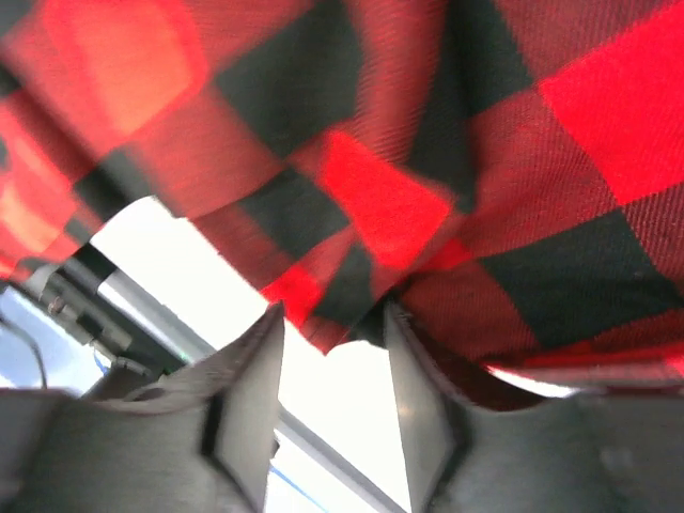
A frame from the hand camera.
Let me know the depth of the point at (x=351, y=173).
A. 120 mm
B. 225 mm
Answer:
A
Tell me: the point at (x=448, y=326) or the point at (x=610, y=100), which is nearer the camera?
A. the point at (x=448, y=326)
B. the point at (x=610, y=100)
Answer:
B
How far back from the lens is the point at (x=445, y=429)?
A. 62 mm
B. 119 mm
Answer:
A
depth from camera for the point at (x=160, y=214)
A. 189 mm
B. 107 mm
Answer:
A
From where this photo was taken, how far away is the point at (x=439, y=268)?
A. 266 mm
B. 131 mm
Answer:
B
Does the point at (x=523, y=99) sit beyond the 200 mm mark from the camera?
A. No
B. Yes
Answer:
A
